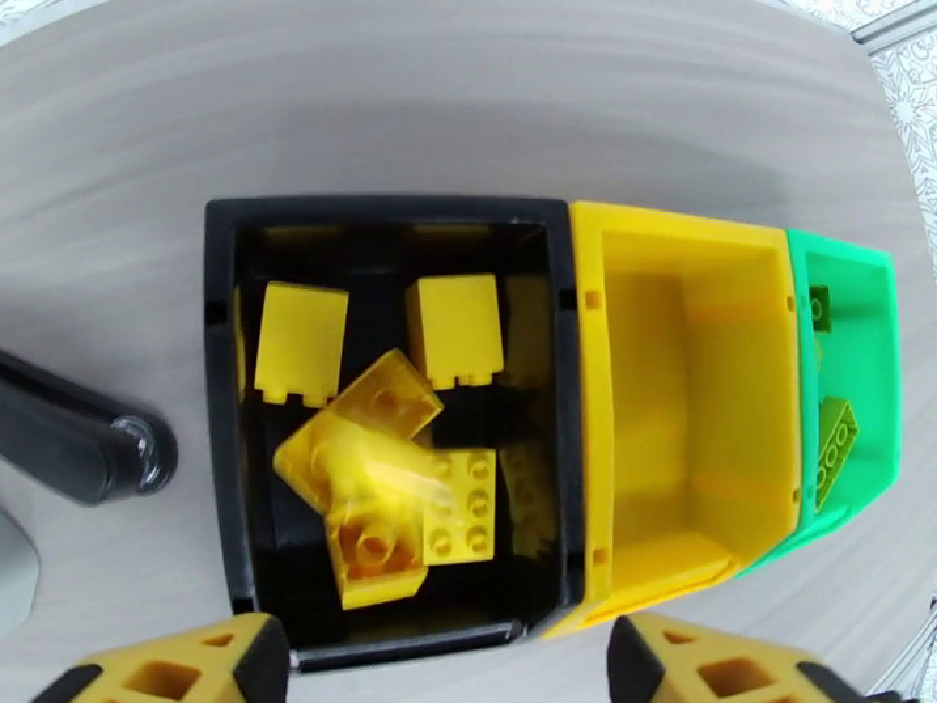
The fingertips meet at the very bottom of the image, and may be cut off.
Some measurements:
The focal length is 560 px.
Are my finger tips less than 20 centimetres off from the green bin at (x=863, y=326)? no
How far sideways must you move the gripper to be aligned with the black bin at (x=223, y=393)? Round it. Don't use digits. left: six centimetres
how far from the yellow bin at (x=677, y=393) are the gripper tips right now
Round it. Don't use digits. twenty-three centimetres
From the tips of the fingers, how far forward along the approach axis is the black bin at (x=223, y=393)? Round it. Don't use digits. eight centimetres
